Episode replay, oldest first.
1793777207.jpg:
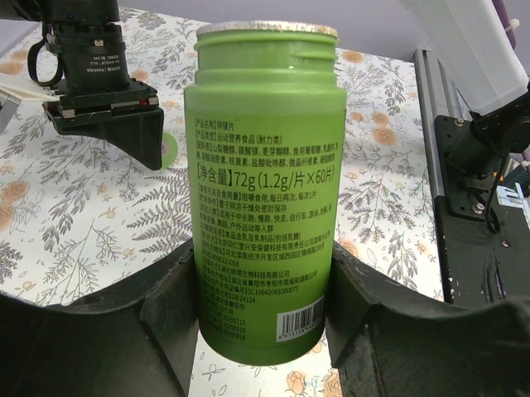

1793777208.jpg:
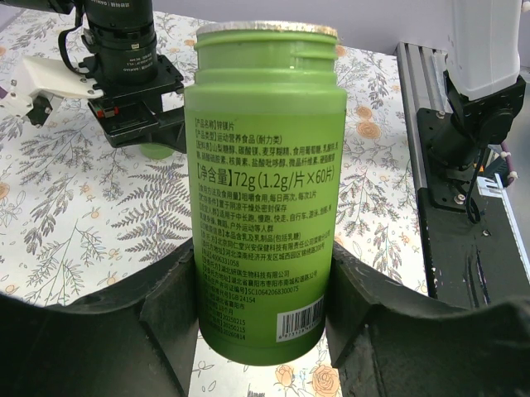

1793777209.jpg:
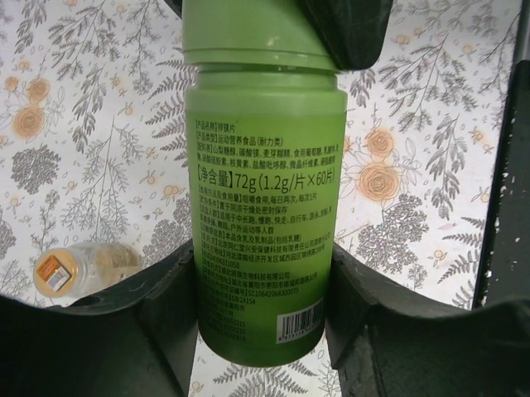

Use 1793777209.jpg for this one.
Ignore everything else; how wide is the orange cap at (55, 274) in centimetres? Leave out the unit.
3.7
